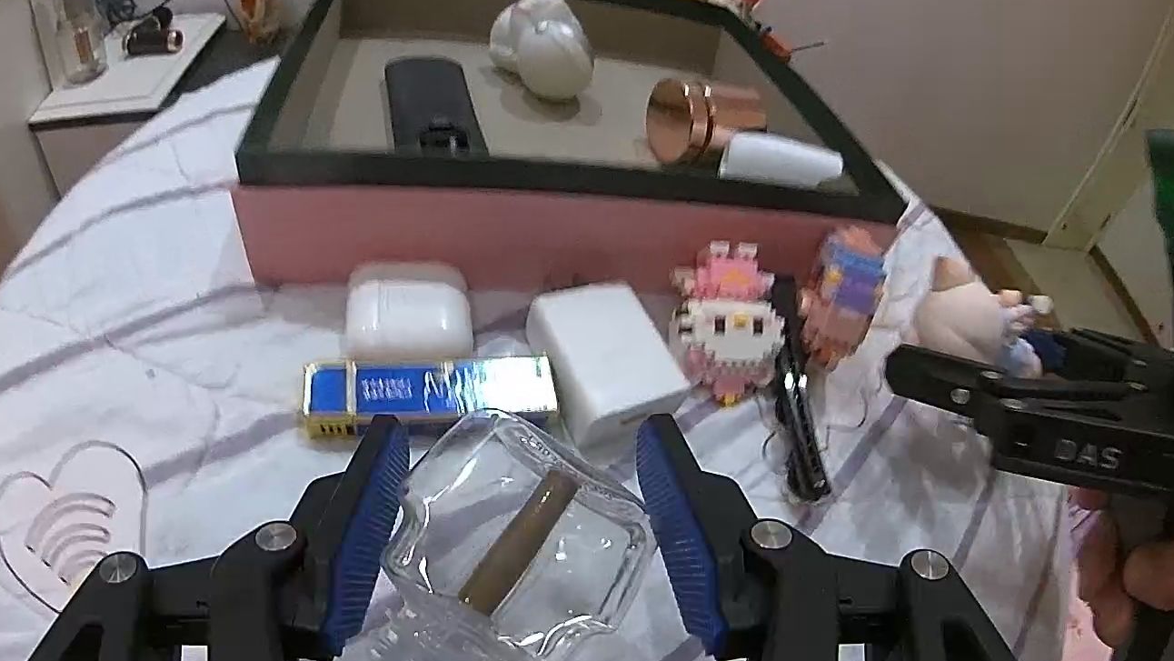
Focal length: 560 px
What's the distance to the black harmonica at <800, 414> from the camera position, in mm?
182 mm from the camera.
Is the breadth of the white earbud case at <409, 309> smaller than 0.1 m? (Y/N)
Y.
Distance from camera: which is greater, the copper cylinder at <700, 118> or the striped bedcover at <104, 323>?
The copper cylinder is deeper.
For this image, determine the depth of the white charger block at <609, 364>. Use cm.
About 17.9 cm.
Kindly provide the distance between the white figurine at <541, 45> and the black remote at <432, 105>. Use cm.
It comes to 7.1 cm.
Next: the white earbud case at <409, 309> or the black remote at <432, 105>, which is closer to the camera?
The white earbud case, it seems.
